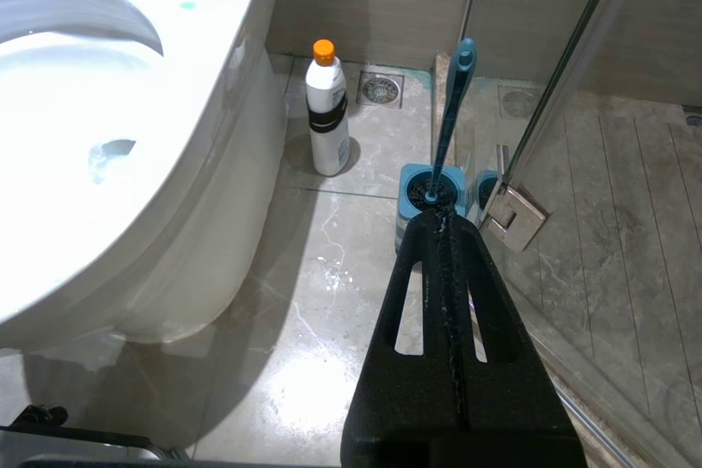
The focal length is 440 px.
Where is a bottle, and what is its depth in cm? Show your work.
Location: (328, 109)
Edge pixels: (307, 109), (347, 106)
Size in the image = √((347 - 307)² + (109 - 106)²) = 40 px
Actual size ≈ 7.0 cm
Depth = focal length · actual size / size in the image = 440 · 7.0 / 40 = 77.0 cm
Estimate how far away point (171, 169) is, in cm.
40.0
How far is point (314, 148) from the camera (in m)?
0.809
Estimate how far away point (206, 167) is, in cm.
46.8
